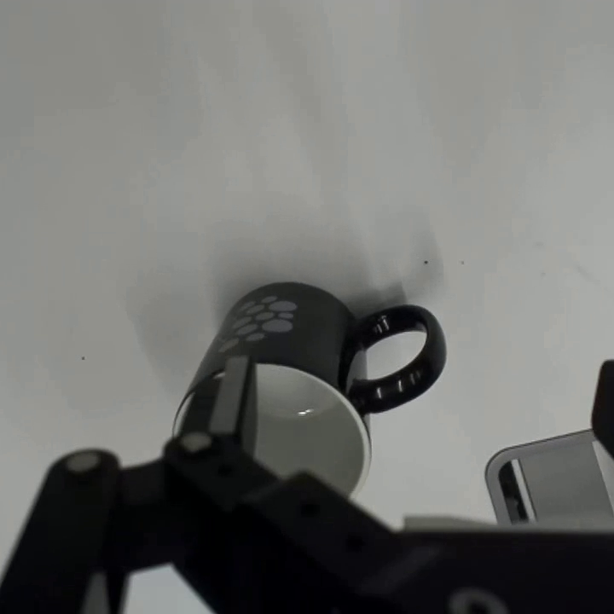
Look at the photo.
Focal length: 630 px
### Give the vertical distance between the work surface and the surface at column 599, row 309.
0 mm

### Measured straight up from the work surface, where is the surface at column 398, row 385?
86 mm

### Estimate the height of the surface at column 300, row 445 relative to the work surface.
46 mm

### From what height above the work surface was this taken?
315 mm

